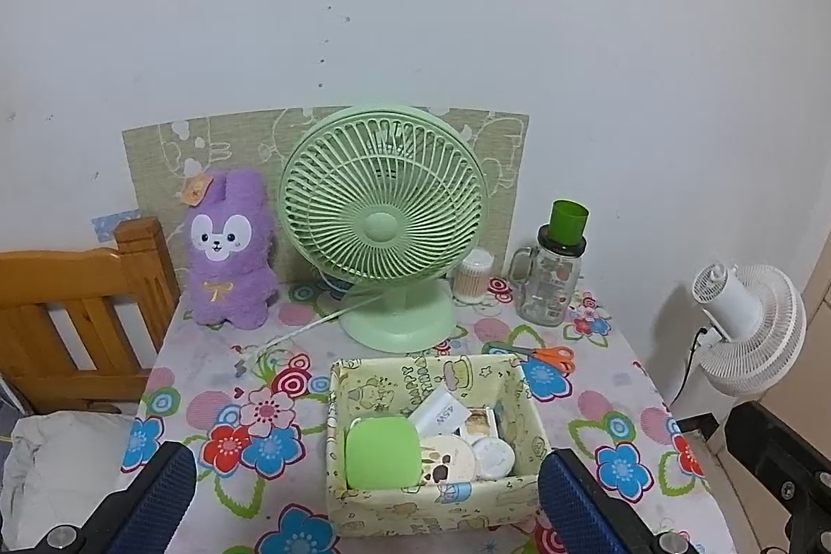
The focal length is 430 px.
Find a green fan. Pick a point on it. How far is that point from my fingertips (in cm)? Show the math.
Where the fingertips would meet: at (363, 437), depth ≈ 13.1 cm
Green fan: at (380, 198), depth ≈ 40.5 cm
Ahead = object depth - fingertip depth = 40.5 - 13.1 = 27.4 cm
Right of the fingertips ≈ 1.6 cm
Down from the fingertips ≈ -15.6 cm
Straight-line distance = √(ahead² + right² + down²) = √(27.4² + 1.6² + (-15.6)²) = 31.6 cm
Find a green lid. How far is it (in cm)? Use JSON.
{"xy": [569, 217], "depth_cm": 52.7}
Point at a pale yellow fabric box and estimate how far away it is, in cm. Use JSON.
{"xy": [364, 386], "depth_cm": 46.3}
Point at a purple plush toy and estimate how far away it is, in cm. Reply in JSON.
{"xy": [231, 284], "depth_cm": 59.1}
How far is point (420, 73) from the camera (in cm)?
52.4
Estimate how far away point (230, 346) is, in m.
0.61
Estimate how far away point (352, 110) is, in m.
0.38
